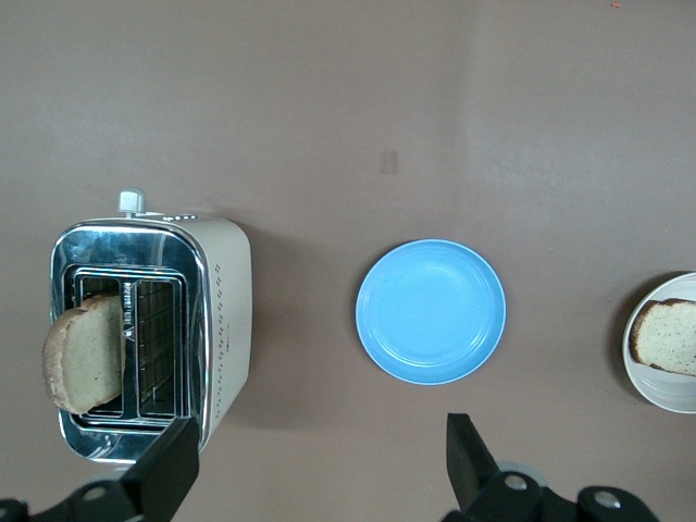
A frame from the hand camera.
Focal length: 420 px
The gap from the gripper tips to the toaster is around 277 millimetres.
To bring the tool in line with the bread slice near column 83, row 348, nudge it left.
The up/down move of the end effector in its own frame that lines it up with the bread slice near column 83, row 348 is 32 millimetres down.
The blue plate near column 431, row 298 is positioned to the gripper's right.
